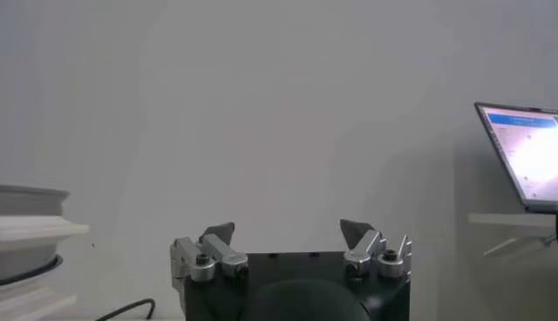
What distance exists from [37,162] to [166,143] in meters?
0.239

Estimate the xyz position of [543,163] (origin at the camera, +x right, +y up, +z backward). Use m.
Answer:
(0.576, 0.005, -0.623)

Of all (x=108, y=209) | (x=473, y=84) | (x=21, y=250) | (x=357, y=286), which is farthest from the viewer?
(x=473, y=84)

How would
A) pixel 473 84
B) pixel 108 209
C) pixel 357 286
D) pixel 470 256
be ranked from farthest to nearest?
pixel 473 84
pixel 470 256
pixel 108 209
pixel 357 286

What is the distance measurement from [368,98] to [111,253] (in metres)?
0.643

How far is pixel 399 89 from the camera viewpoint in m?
0.711

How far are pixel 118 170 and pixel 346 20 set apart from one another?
63.0 centimetres

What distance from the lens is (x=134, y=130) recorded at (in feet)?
1.905

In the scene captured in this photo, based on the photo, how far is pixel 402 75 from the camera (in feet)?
2.359

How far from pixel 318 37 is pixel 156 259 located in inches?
23.90

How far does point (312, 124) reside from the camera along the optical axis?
0.654m

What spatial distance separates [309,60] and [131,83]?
1.290ft

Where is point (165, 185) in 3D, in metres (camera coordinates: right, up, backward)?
(-0.231, -0.040, -0.576)

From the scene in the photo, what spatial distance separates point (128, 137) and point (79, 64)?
0.595ft

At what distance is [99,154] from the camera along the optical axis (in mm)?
563

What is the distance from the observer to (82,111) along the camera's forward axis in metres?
0.569

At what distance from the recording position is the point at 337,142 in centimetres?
65.8

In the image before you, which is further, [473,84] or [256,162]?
[473,84]

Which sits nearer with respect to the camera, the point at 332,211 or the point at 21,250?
the point at 21,250

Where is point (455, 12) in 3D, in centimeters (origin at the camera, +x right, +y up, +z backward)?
(48.0, 42.0, -78.0)

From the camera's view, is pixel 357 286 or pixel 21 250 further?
pixel 21 250

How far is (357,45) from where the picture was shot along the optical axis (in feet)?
2.324

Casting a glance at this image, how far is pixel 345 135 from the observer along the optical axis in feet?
2.181
